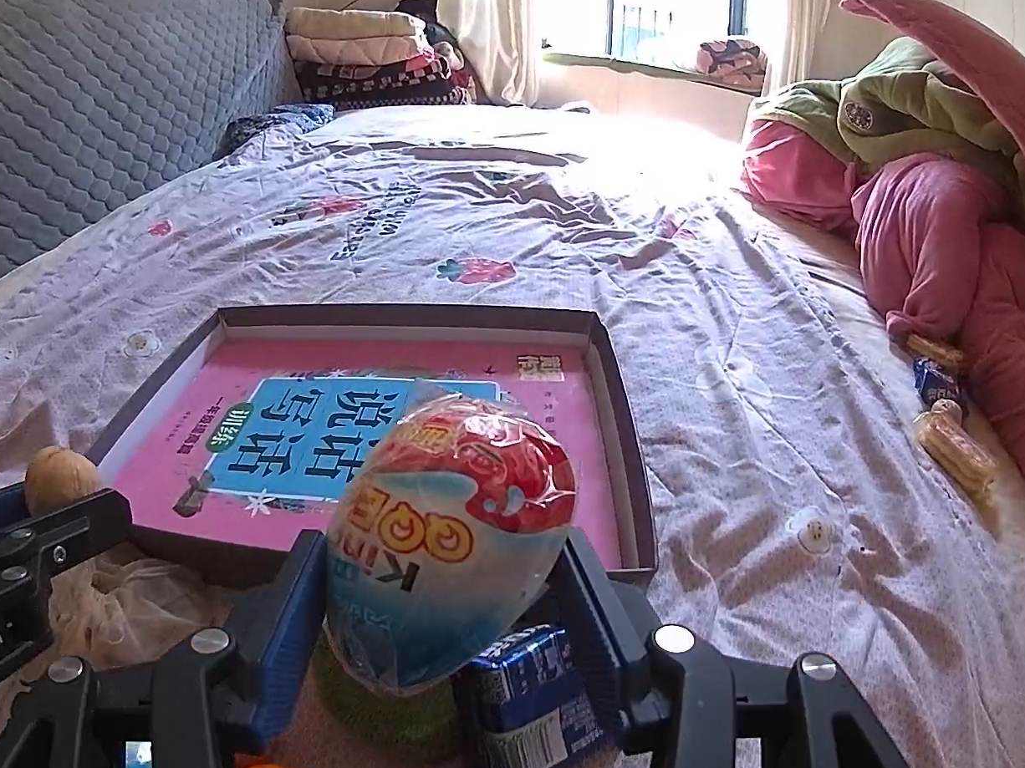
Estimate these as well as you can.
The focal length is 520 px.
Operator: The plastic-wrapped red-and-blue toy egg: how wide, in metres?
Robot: 0.04
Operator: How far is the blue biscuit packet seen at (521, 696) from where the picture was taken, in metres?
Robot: 0.14
